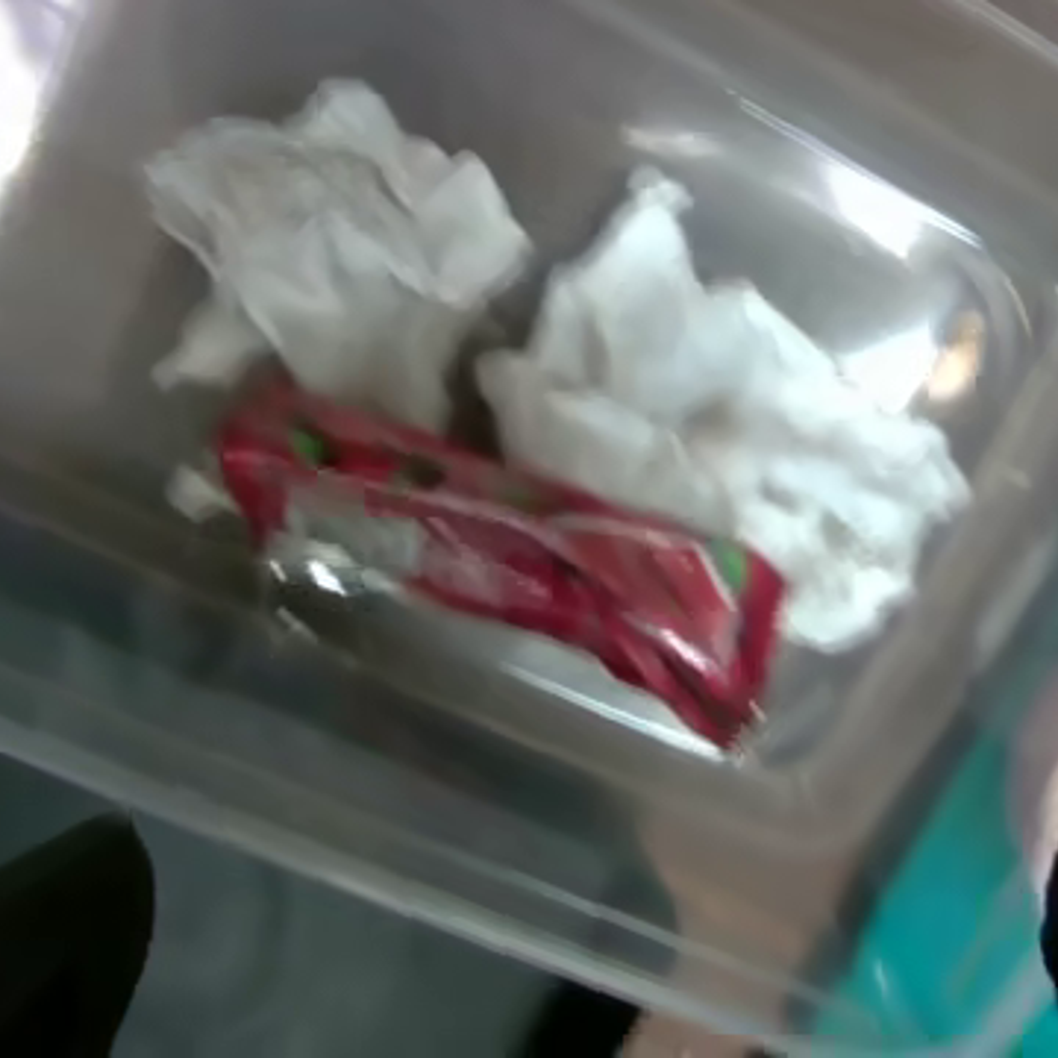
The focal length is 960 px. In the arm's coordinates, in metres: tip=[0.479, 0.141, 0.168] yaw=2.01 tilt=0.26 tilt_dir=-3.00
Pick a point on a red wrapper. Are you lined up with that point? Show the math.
Red wrapper: at (477, 533)
Where the gripper would land: (554, 565)
Gap right in the picture ≈ -0.018 m
Gap up in the picture ≈ 0.007 m
Picture right, in the arm's axes = (cos(yaw), sin(yaw)) = (cos(2.01), sin(2.01)) = (-0.425, 0.905)
Picture up, in the arm's axes = (-sin(yaw), cos(yaw)) = (-0.905, -0.425)
Move = gap right · picture right + gap up · picture up = -0.018 · (-0.425, 0.905) + 0.007 · (-0.905, -0.425) = (0.001, -0.019) m
Goal = tip + move = (0.479, 0.141) + (0.001, -0.019) = (0.480, 0.122) m
Distance to move = √(0.001² + (-0.019)²) = 0.019 m
Lined up (within 0.02 m)? 0.019 < 0.02, so yes
